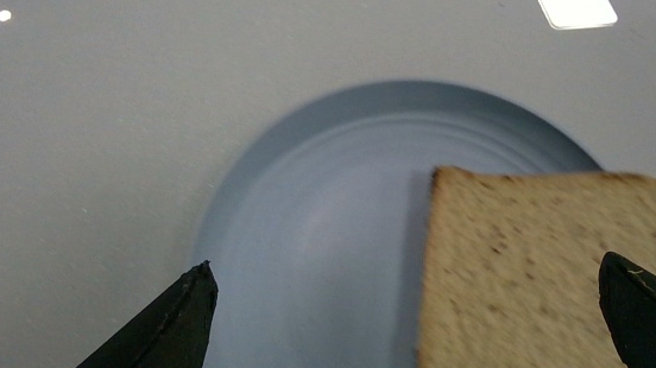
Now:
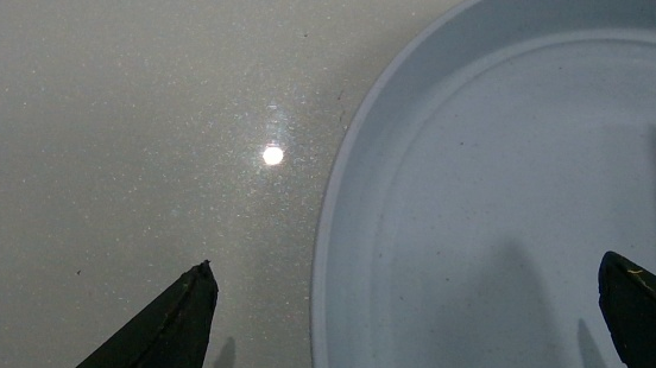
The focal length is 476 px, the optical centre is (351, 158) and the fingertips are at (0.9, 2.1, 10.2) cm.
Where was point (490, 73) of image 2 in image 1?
[313, 148]
